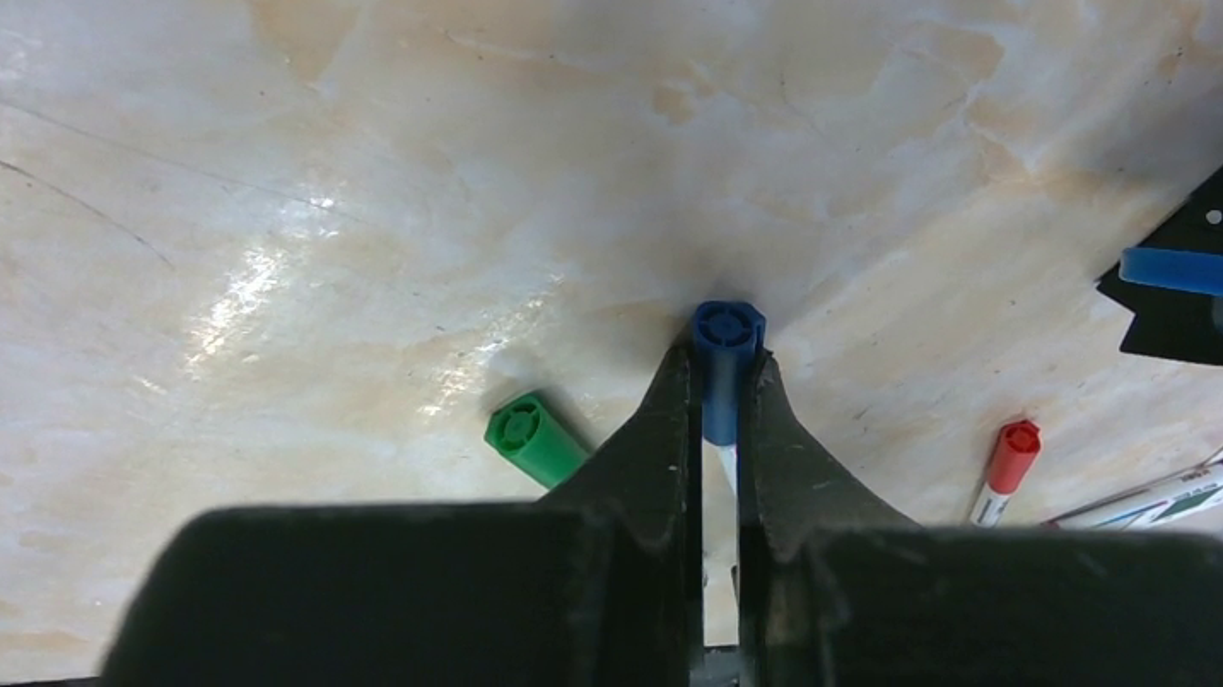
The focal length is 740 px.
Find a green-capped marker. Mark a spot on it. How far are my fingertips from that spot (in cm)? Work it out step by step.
Where the fingertips would meet: at (719, 373), depth ≈ 14.9 cm
Green-capped marker: at (528, 438), depth ≈ 13.7 cm
Ahead = object depth − fingertip depth = 13.7 − 14.9 = -1.2 cm
Right of the fingertips ≈ -3.6 cm
Down from the fingertips ≈ 1.1 cm
Straight-line distance = √(ahead² + right² + down²) = √((-1.2)² + (-3.6)² + 1.1²) = 4.0 cm
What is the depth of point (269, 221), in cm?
9.4
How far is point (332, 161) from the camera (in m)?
0.090
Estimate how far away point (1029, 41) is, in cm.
10.9
